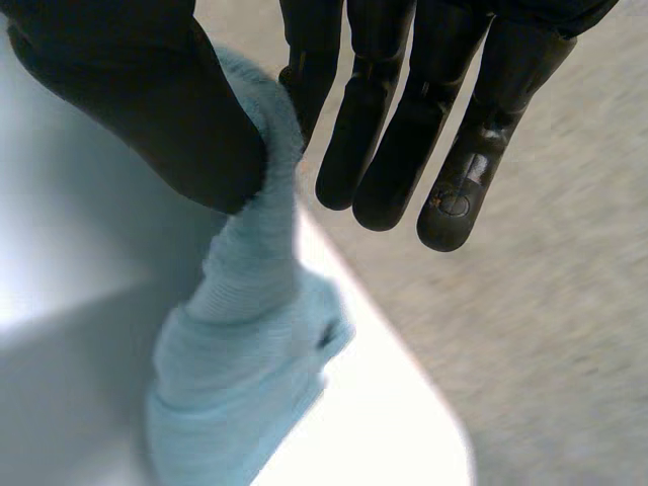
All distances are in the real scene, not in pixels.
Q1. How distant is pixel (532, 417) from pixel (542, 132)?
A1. 34.7 cm.

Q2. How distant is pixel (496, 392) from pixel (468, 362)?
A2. 5.0 cm.

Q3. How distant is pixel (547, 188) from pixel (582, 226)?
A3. 5.8 cm.

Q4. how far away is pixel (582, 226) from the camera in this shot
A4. 45.1 cm.

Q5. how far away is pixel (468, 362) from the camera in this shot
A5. 50.2 cm.

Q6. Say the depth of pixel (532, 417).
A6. 49.1 cm.

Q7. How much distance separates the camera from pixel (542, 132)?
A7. 45.3 cm.

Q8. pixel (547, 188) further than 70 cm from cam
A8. No.

